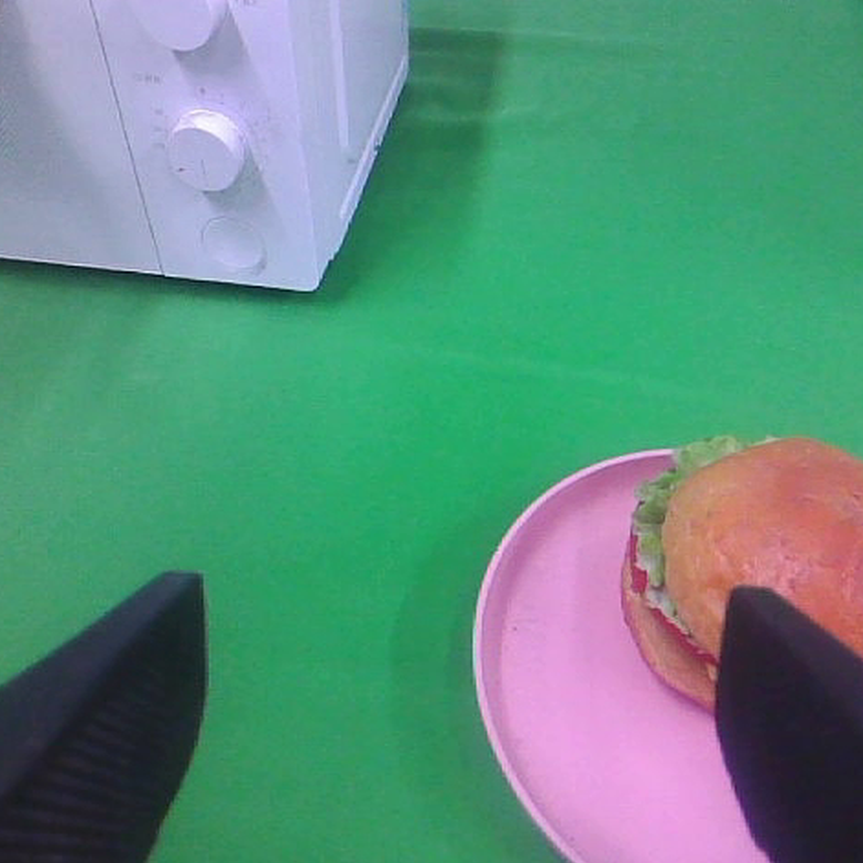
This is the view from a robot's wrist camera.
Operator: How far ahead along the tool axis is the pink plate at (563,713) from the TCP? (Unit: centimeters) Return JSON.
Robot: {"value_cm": 19.1}
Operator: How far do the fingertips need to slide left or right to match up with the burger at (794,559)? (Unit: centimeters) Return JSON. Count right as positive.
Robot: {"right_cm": 11.0}
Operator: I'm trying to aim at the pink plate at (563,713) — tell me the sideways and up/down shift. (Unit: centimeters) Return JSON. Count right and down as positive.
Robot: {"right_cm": 3.9, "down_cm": 16.9}
